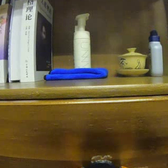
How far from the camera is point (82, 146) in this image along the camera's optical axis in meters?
0.148

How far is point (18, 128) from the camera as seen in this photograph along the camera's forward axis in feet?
0.500

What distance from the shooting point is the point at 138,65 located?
420 millimetres

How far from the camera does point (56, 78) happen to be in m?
0.394

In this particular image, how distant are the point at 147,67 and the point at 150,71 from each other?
0.018 m

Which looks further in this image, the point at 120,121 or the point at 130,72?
the point at 130,72

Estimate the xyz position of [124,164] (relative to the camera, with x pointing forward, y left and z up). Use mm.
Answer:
(144, -38, -87)

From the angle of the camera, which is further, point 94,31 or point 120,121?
point 94,31

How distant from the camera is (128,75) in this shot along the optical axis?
1.410 feet

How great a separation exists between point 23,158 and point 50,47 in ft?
1.361

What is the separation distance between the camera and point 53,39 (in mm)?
546

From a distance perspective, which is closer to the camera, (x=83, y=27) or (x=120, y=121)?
(x=120, y=121)

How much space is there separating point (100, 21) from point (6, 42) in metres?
0.304

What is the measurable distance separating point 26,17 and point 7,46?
0.094m

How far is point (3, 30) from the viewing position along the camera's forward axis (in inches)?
15.20

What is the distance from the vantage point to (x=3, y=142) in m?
0.154

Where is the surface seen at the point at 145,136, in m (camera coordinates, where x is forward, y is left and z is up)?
(0.143, -0.055, -0.054)
